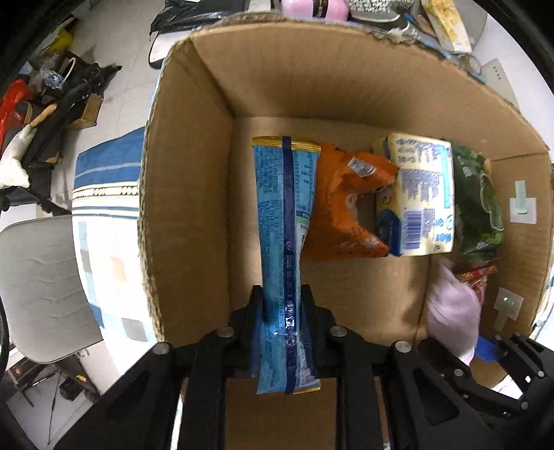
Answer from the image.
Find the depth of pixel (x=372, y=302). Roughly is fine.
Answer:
7 in
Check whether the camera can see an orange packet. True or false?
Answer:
true
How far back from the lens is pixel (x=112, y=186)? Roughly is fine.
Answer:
7 in
